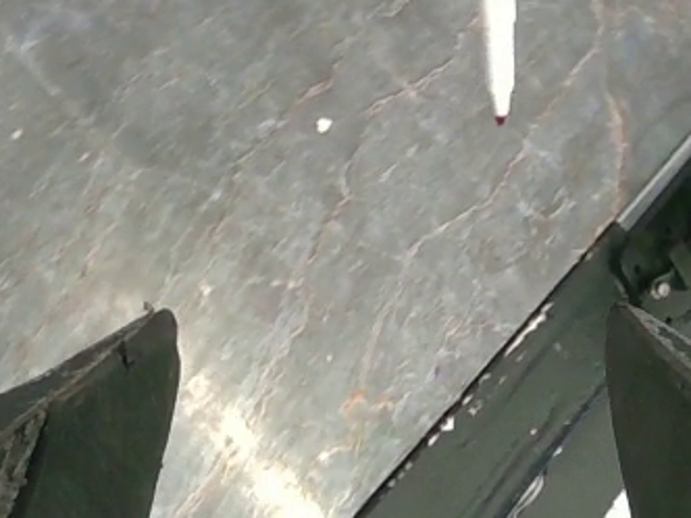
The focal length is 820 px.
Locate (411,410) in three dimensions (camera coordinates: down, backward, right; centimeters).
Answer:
(7.3, -39.9, 3.2)

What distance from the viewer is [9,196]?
0.32 meters

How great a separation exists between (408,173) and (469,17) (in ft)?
0.34

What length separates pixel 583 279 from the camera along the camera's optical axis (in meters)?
0.46

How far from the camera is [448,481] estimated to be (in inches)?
15.90

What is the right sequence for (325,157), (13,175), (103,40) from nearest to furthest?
(13,175) → (103,40) → (325,157)

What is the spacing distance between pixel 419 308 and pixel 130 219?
0.483 feet

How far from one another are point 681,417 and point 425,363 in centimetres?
30.0

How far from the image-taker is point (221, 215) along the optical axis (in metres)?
0.36

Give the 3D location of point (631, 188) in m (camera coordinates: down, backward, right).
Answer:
(-0.044, -0.496, 0.178)

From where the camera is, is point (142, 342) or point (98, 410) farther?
point (142, 342)

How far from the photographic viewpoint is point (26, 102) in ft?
1.06

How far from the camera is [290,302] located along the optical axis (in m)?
0.37

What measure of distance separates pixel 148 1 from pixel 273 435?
19.6cm

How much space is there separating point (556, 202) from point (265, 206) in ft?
0.60

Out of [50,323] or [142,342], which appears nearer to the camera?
[142,342]

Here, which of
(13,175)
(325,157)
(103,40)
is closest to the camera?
(13,175)

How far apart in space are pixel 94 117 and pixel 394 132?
14.6cm

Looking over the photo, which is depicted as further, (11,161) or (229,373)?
(229,373)

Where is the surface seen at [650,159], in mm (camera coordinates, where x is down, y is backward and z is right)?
(-64, -508, 195)

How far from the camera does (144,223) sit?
34.3cm

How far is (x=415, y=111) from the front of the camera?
41.8 cm

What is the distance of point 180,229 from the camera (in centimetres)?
35.0
